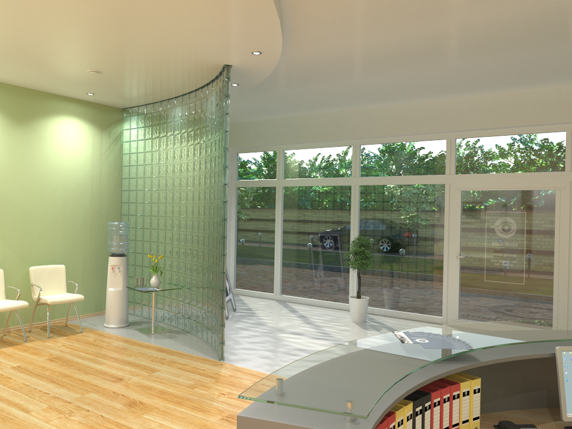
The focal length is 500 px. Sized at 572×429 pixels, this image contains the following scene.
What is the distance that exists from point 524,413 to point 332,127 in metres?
6.82

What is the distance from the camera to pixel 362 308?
25.4ft

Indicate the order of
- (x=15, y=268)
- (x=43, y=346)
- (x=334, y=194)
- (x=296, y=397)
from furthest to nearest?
(x=334, y=194), (x=15, y=268), (x=43, y=346), (x=296, y=397)

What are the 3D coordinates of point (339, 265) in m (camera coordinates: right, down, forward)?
(0.96, 0.90, 8.83)

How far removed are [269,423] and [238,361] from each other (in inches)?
170

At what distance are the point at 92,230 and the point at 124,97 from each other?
2.13 m

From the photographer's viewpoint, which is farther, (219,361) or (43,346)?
(43,346)

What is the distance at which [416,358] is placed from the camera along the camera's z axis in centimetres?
192

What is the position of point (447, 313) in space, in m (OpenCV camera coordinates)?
(2.52, 1.54, 7.71)

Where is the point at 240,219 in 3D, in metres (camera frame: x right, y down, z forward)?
(-0.93, 0.11, 10.17)

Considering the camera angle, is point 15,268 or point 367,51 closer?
point 367,51

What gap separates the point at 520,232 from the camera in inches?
281

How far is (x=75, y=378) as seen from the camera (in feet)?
16.2

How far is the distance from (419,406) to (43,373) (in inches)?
175

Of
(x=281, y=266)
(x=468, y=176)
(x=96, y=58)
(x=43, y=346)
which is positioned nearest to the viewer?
(x=96, y=58)

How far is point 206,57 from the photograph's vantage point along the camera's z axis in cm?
533

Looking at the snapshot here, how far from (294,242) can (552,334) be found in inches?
280

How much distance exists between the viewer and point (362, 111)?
8456 millimetres

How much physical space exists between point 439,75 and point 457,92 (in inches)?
39.1

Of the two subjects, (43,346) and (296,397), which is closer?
(296,397)

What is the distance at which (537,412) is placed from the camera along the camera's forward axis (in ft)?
8.22

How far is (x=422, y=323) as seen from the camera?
25.6 ft

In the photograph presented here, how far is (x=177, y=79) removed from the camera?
20.5 ft
